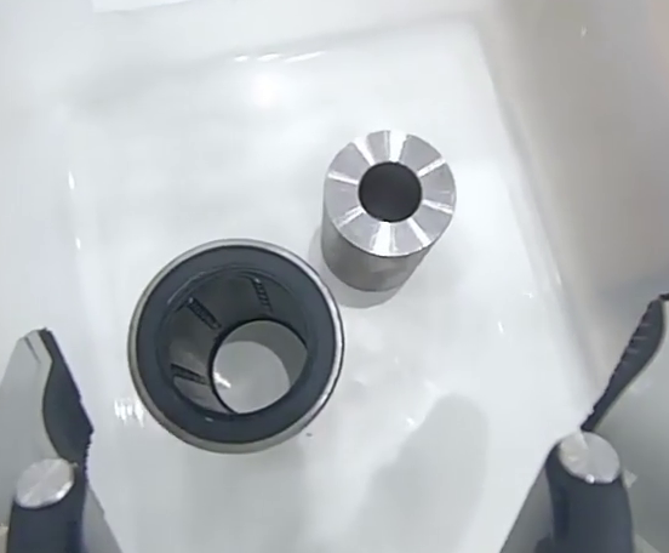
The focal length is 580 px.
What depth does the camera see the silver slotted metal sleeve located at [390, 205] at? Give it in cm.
16.7 cm.
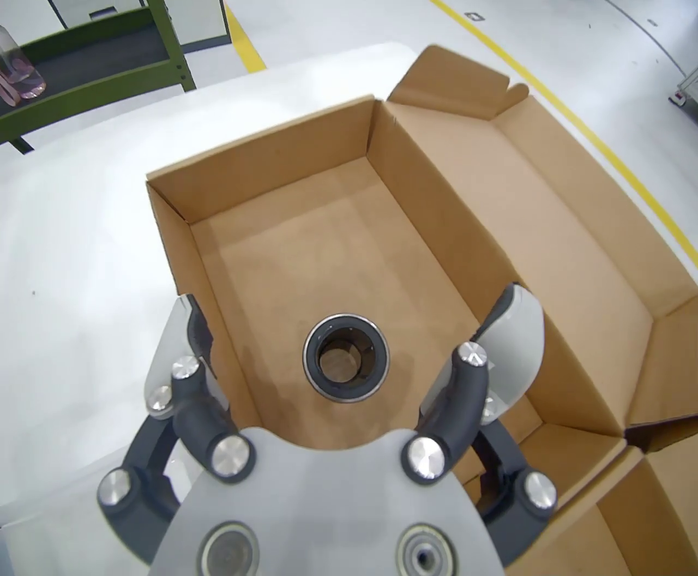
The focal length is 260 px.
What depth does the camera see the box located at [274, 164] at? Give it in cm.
24.1 cm.
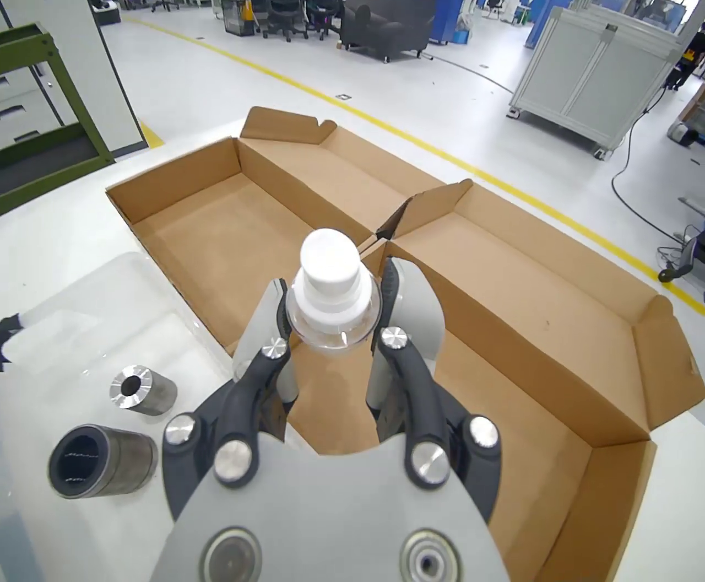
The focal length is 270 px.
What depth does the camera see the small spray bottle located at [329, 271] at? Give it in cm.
8.2 cm.
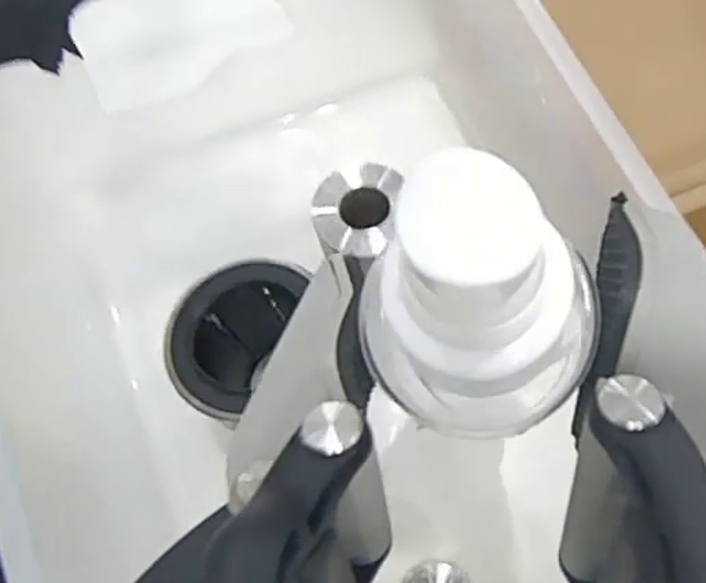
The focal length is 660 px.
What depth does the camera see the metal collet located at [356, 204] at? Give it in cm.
24.2 cm.
